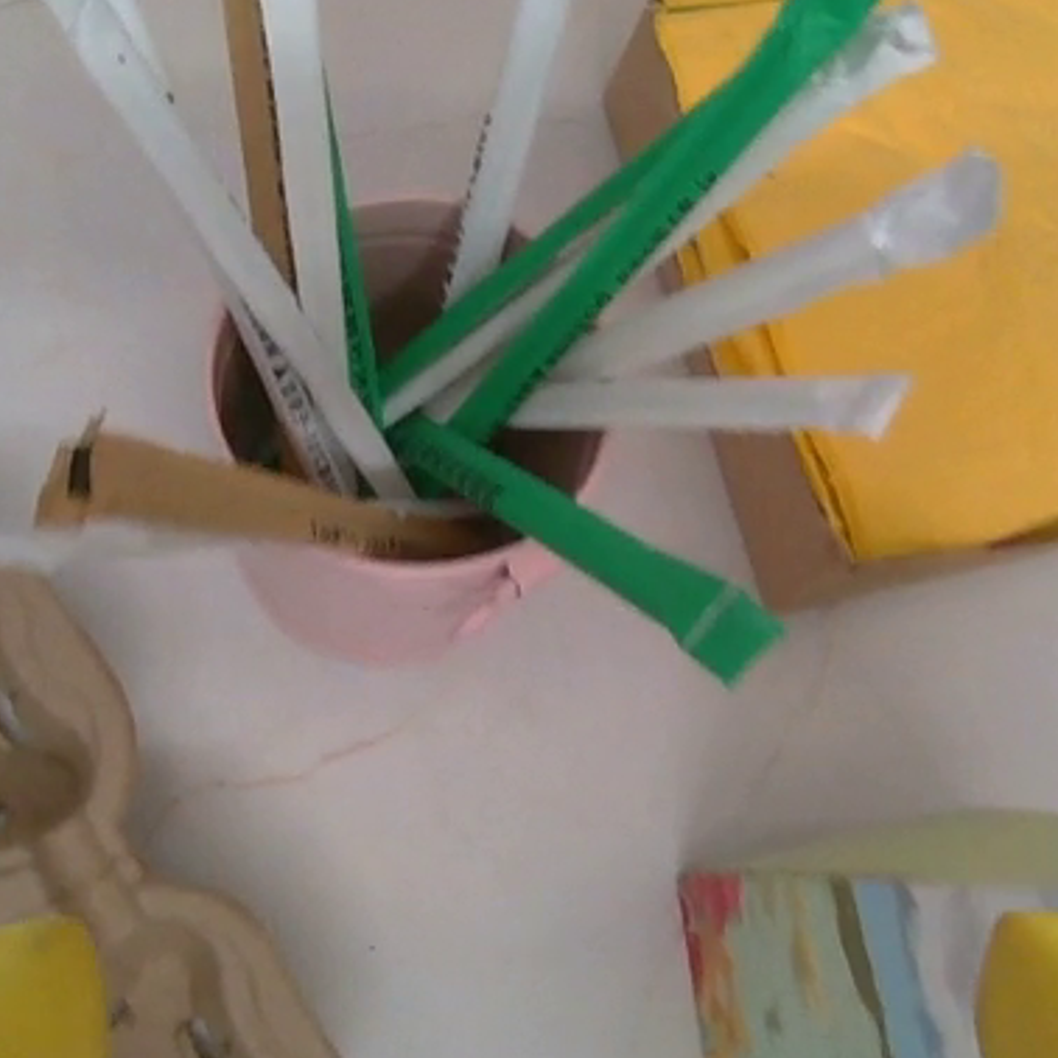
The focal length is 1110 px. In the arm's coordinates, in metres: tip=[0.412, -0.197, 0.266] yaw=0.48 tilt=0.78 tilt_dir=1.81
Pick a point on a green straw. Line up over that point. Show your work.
Green straw: pixel (723, 628)
Spot straight below the gripper: (346, 931)
Error right in the picture ≈ 0.047 m
Error up in the picture ≈ 0.049 m
Picture right, in the arm's axes = (cos(yaw), sin(yaw)) = (cos(0.48), sin(0.48)) = (0.887, 0.462)
Picture up, in the arm's axes = (-sin(yaw), cos(yaw)) = (-0.462, 0.887)
Move = error right * picture right + error up * picture up = 0.047 * (0.887, 0.462) + 0.049 * (-0.462, 0.887) = (0.019, 0.065) m
Goal = tip + move = (0.412, -0.197) + (0.019, 0.065) = (0.431, -0.132) m
Length of the move = sqrt(0.019^2 + 0.065^2) = 0.068 m
Lined up before moving (within 0.02 m)? 0.068 >= 0.02, so no
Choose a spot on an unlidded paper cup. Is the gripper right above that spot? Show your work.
Unlidded paper cup: pixel (412, 250)
Spot straight below the gripper: (346, 931)
Error right in the picture ≈ 0.002 m
Error up in the picture ≈ 0.162 m
Picture right, in the arm's axes = (cos(yaw), sin(yaw)) = (cos(0.48), sin(0.48)) = (0.887, 0.462)
Picture up, in the arm's axes = (-sin(yaw), cos(yaw)) = (-0.462, 0.887)
Move = error right * picture right + error up * picture up = 0.002 * (0.887, 0.462) + 0.162 * (-0.462, 0.887) = (-0.073, 0.145) m
Goal = tip + move = (0.412, -0.197) + (-0.073, 0.145) = (0.339, -0.052) m
Length of the move = sqrt((-0.073)^2 + 0.145^2) = 0.162 m
Lined up (within 0.02 m)? 0.162 >= 0.02, so no
